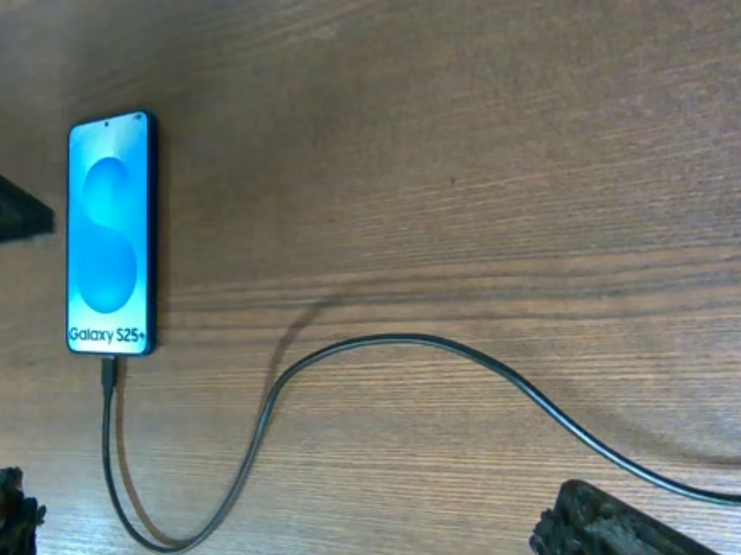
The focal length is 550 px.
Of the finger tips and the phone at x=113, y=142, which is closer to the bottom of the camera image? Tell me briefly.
The finger tips are nearer the bottom of the camera image than the phone at x=113, y=142.

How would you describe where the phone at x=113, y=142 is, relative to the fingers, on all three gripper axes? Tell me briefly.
Travel 0.122 metres to the left, 0.017 metres up and 0.301 metres forward.

